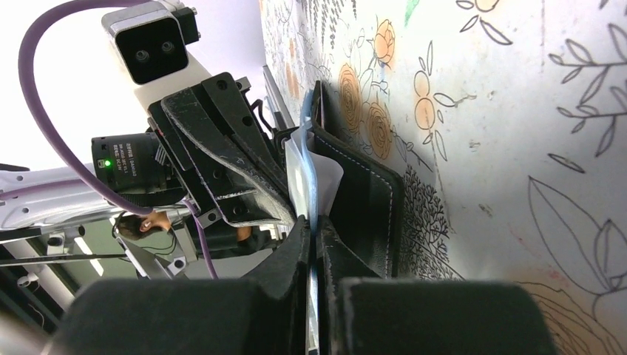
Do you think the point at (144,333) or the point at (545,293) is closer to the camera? the point at (144,333)
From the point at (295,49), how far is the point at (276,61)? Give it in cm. 16.0 centimetres
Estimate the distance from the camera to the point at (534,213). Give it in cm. 7.3 centimetres
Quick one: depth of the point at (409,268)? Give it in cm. 14.6 centimetres
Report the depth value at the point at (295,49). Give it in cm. 30.9 centimetres
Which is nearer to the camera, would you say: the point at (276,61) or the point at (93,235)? the point at (276,61)
